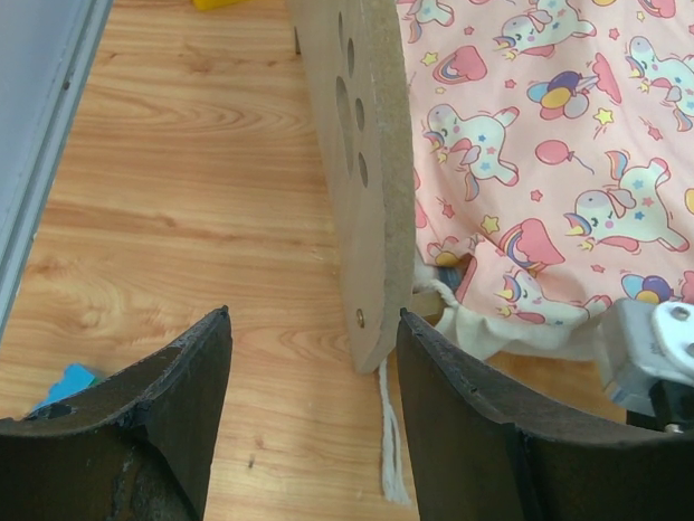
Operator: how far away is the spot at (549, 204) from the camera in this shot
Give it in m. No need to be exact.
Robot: Approximately 0.27 m.
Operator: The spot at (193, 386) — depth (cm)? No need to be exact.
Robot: It's about 10 cm away.
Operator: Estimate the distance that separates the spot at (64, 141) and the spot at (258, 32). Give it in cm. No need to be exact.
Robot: ~22 cm
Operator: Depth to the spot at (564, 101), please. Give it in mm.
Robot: The camera is 274 mm from the spot at (564, 101).
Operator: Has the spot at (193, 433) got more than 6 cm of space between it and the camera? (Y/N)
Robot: Y
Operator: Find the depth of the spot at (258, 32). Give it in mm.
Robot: Somewhere near 486 mm.
